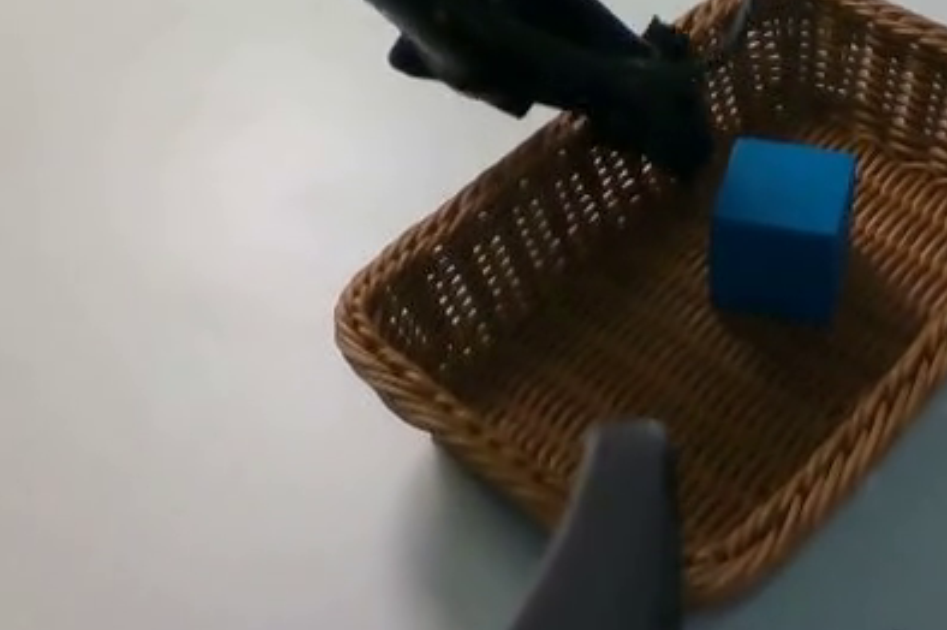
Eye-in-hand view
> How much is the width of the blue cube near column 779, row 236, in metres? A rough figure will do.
0.05
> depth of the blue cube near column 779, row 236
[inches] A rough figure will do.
23
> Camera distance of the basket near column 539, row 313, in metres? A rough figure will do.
0.62
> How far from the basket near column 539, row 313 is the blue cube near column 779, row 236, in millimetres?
110
